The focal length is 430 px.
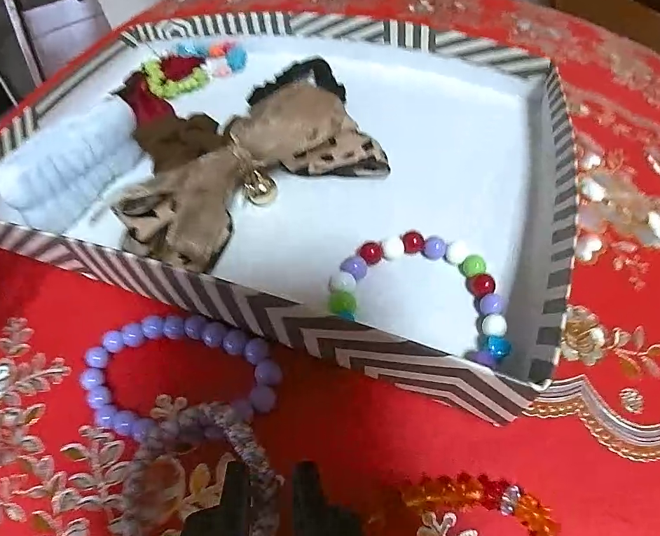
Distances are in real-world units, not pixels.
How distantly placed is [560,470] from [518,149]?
0.167 metres

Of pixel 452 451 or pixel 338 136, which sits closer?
pixel 452 451

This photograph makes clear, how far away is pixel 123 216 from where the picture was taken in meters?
0.158

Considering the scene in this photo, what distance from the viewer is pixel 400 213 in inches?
7.50

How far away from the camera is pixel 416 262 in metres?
0.172

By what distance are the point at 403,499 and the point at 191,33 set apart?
0.349m

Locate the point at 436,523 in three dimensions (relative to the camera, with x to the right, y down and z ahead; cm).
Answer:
(3.6, 7.7, 11.5)

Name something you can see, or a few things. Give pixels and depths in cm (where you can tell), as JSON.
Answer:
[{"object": "purple bead bracelet", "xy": [182, 328]}, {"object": "pale sparkly bracelet", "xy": [154, 451]}, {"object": "orange crystal bracelet", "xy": [539, 528]}, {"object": "multicoloured bead bracelet", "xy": [413, 244]}, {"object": "tray", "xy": [329, 346], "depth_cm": 13.4}]

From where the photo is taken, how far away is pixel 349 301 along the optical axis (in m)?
0.157

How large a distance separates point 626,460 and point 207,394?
0.528 feet

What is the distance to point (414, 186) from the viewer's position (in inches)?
7.91

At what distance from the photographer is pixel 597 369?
14.6 cm

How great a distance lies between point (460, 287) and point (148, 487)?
0.450 feet

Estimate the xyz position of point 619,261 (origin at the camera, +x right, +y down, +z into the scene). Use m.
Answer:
(0.142, -0.012, 0.178)

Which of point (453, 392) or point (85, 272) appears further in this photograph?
point (85, 272)

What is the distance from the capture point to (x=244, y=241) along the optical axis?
0.185m

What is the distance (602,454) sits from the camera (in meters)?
0.125
